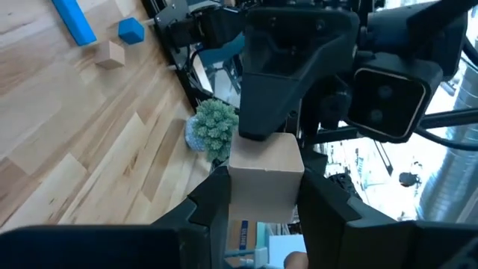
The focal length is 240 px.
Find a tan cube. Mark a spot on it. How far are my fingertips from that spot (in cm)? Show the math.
Where the fingertips would meet: at (263, 179), depth ≈ 11.0 cm
Tan cube: at (266, 179), depth ≈ 9.8 cm
Forward = object depth − fingertip depth = 9.8 − 11.0 = -1.2 cm
Right of the fingertips ≈ 0.0 cm
Down from the fingertips ≈ -0.2 cm
Total distance = √(forward² + right² + down²) = √((-1.2)² + 0.0² + (-0.2)²) = 1.2 cm
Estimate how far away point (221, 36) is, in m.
0.542
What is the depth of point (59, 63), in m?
0.298
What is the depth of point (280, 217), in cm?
10.7
